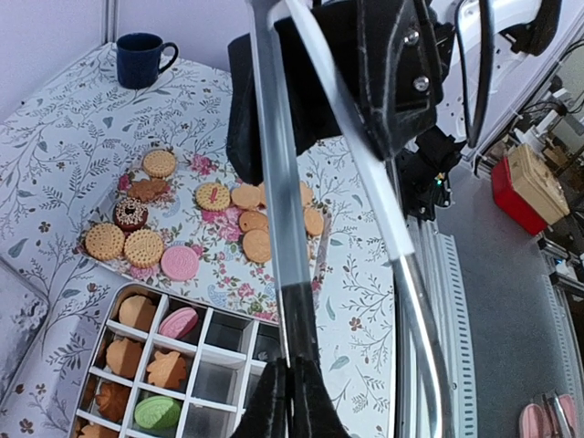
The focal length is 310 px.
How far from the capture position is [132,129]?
17.63 inches

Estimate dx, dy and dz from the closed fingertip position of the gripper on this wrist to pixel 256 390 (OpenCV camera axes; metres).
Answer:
(-0.009, -0.005, -0.020)

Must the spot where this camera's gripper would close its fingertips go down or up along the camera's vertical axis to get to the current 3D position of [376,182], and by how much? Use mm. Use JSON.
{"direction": "up", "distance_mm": 60}

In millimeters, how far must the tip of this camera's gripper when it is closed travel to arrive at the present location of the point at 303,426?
34

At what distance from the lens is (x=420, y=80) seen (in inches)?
4.50

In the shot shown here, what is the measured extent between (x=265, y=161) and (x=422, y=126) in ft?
0.21

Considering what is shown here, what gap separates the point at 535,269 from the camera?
22.94 inches

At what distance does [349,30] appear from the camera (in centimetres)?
11.5

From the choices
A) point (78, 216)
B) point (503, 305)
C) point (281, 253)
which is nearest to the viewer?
point (281, 253)

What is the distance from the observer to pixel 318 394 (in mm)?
70

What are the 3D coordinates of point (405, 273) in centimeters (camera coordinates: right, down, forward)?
(3.0, 1.5, 7.5)

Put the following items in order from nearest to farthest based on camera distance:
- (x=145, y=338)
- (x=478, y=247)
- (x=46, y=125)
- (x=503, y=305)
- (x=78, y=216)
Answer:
(x=145, y=338)
(x=78, y=216)
(x=46, y=125)
(x=503, y=305)
(x=478, y=247)

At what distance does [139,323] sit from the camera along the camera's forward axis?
0.27 meters

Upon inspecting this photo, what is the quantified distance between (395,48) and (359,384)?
0.35 meters

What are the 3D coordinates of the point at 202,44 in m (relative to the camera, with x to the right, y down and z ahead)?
(-0.202, -0.396, 0.630)

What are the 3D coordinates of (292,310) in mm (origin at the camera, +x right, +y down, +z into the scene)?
(1, 31, 97)

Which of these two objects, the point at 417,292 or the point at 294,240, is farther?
the point at 294,240

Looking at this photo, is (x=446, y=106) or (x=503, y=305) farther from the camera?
(x=503, y=305)

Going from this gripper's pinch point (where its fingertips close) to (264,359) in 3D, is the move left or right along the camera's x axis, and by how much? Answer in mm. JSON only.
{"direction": "left", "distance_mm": 25}

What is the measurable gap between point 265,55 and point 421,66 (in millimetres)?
64

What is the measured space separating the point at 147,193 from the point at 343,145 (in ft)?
1.25

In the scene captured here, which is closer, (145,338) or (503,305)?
(145,338)

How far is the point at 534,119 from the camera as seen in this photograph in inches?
39.81

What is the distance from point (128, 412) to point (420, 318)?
245 millimetres

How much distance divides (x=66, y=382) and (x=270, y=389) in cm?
28.9

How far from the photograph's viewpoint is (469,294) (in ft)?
1.52

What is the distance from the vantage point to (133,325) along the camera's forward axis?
266 millimetres
